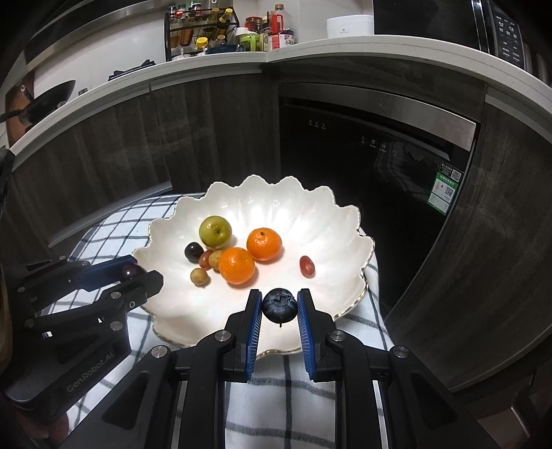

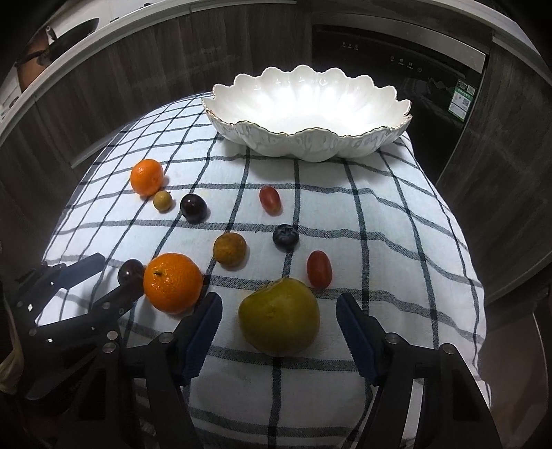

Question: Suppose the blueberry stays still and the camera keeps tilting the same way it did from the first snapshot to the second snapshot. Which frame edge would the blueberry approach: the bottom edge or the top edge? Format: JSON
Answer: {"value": "the top edge"}

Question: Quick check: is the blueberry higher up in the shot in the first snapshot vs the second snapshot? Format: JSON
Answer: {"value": "no"}

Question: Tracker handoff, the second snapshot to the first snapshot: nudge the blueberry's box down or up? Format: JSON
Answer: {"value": "down"}

